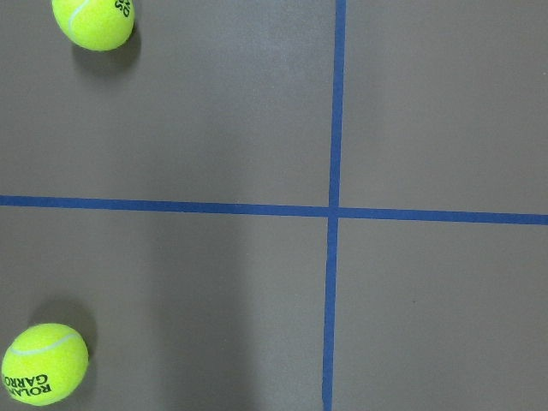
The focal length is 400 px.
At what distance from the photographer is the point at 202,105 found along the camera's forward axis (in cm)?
39.3

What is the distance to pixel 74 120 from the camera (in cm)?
39.3

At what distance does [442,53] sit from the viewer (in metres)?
0.391

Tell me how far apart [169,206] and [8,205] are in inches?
6.35

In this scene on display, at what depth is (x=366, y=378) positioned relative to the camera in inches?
15.21

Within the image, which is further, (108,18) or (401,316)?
(401,316)

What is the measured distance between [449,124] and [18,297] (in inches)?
18.09

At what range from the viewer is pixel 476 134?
0.390 meters

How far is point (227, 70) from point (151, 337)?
275 millimetres

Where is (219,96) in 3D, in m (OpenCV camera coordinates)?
(-0.054, -0.107, 0.393)

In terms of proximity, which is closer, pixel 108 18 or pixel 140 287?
pixel 108 18

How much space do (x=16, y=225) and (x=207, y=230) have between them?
0.625 feet

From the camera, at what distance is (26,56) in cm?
39.5

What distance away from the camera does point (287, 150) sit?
0.391m

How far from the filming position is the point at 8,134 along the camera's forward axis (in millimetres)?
394

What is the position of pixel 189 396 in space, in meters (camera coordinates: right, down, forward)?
(-0.083, 0.189, 0.387)

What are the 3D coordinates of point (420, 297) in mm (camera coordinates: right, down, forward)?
(144, 92, 387)

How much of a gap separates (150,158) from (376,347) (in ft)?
0.951

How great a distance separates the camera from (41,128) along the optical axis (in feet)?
1.291

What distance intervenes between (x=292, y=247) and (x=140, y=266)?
0.494 ft

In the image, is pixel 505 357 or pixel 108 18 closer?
pixel 108 18
